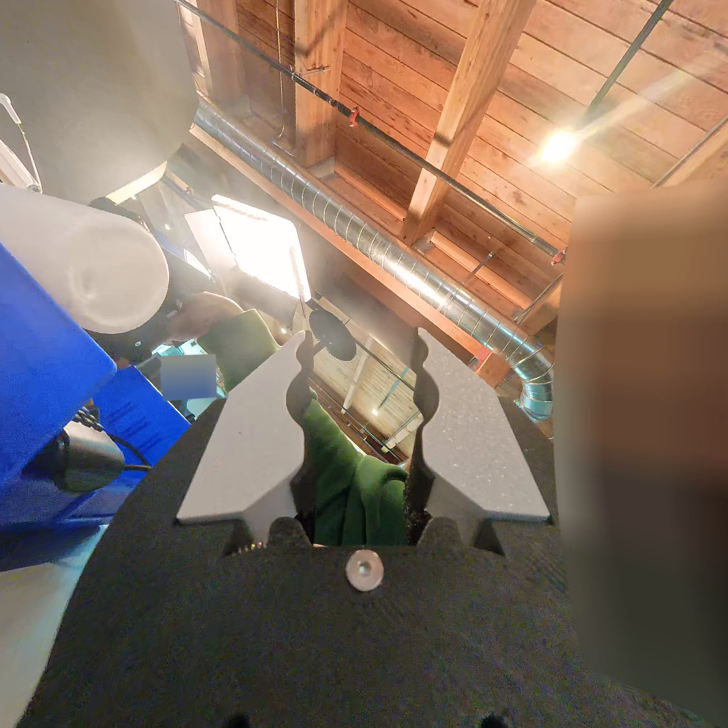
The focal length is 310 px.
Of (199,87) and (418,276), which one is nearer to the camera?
(418,276)

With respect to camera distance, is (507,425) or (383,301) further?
(383,301)

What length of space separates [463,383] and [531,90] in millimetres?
2524

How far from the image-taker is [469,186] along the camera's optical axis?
235.5cm

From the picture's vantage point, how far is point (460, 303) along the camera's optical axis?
83.85 inches

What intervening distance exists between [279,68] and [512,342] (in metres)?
2.524

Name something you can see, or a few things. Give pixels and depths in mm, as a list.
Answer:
- white cylinder (98, 268): 176 mm
- metal duct (354, 232): 2324 mm
- blue bin (39, 354): 139 mm

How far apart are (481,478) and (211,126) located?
3639 mm

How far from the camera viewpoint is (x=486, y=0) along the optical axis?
55.96 inches

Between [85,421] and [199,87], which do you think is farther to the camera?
[199,87]

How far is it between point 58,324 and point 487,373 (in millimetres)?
2470

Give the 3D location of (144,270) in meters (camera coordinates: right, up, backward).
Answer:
(-0.145, 0.062, -0.202)

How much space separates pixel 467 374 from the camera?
10.3 cm

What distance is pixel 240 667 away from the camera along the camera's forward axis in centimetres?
4.1

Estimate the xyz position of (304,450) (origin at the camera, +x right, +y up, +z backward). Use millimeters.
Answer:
(-15, -21, -76)

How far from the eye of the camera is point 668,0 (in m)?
1.289

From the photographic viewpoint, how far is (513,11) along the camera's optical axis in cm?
147.7

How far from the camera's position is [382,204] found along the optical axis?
2979 millimetres
